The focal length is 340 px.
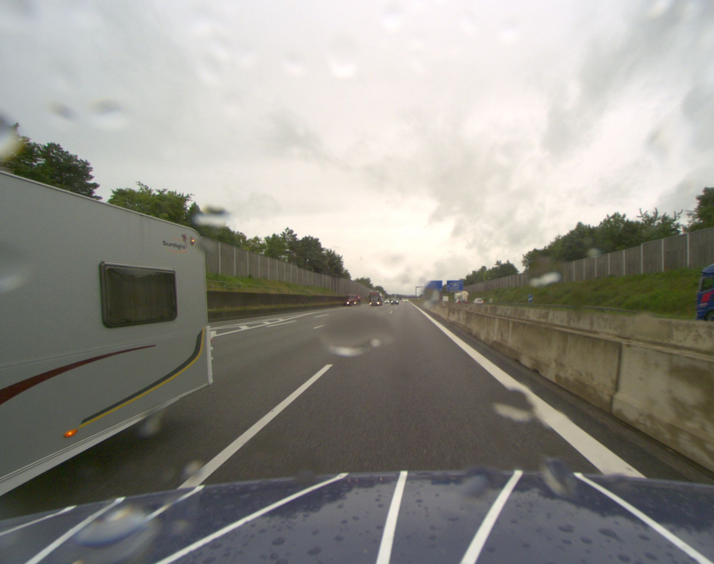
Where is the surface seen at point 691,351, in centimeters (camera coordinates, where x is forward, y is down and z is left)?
(666, 158, -767)

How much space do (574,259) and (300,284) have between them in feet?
186

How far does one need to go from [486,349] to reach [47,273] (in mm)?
9223

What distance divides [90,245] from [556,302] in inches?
2167

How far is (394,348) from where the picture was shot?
11177 mm

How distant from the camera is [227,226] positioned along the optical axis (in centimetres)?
5403

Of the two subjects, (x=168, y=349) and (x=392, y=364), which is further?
(x=392, y=364)

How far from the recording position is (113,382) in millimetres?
3394

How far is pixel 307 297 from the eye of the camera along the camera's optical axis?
214ft

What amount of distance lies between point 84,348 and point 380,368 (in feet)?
19.3

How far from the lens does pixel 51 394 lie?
9.34 feet

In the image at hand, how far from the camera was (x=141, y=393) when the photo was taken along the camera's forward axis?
3683 millimetres

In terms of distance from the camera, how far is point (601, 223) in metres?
55.1

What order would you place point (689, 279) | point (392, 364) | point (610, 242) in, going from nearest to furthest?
1. point (392, 364)
2. point (689, 279)
3. point (610, 242)

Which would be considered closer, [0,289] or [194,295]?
[0,289]

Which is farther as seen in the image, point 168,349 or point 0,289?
point 168,349

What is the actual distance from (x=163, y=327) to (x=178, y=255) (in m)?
0.84

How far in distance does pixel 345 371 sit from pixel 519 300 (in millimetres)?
76700

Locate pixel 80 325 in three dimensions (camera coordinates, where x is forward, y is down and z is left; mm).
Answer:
(3160, 374, 2240)

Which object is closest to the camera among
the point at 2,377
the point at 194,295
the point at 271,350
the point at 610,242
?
the point at 2,377

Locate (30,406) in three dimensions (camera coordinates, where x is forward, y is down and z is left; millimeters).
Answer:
(2718, 896, 2268)

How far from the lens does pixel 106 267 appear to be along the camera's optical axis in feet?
11.3

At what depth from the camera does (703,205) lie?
118ft
